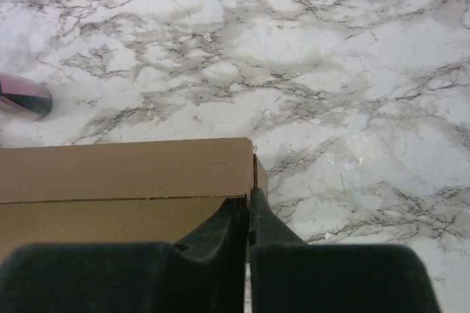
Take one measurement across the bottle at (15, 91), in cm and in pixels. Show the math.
Actual size ≈ 4.3 cm
Edges: (10, 114), (19, 76)
Size in pixels = √((19 - 10)² + (114 - 76)²) = 39 px
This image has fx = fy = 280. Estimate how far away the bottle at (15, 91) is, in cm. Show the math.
Depth = focal length × actual size / size in pixels = 280 × 4.3 / 39 = 30.9 cm
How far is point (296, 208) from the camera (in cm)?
33.6
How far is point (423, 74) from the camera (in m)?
0.334
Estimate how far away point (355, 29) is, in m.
0.341
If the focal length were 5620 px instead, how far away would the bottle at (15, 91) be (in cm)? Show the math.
Depth = focal length × actual size / size in pixels = 5620 × 4.3 / 39 = 619.6 cm
